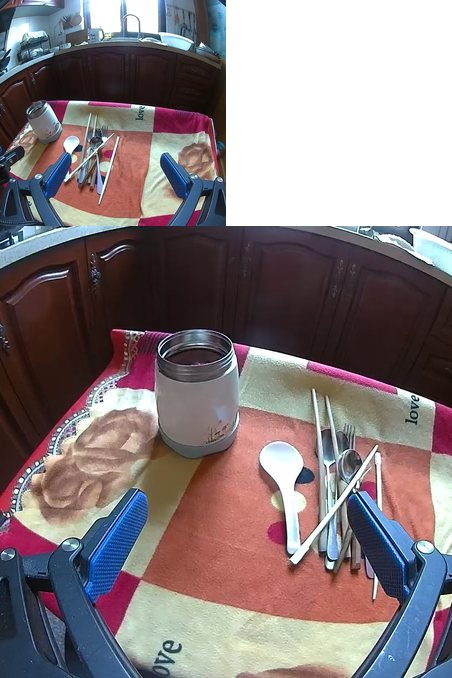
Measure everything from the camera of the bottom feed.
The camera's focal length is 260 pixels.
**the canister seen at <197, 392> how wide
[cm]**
9.4 cm.

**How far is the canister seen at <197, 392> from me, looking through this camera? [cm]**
24.9 cm.

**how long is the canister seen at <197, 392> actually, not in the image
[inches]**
6.0 in.

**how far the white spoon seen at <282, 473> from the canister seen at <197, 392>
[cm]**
13.9 cm.

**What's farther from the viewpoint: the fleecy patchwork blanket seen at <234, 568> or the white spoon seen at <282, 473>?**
The white spoon.

